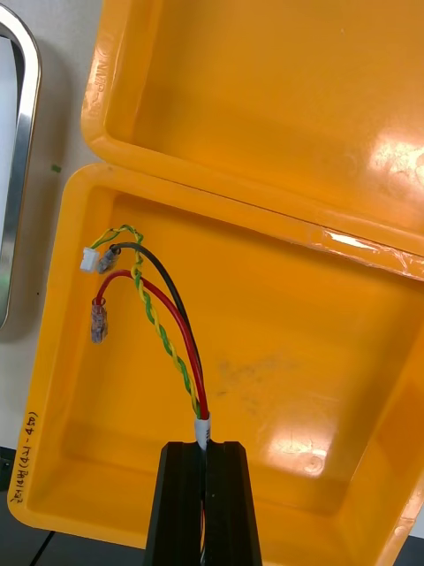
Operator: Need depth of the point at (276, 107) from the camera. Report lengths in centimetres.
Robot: 27.6 cm
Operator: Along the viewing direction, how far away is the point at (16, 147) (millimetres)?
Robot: 261 mm
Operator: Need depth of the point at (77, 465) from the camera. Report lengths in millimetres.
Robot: 345 mm
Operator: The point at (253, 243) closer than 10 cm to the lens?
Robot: No
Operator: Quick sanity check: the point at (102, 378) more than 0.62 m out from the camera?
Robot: No
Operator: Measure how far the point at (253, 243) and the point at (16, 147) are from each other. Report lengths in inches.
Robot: 7.9 in
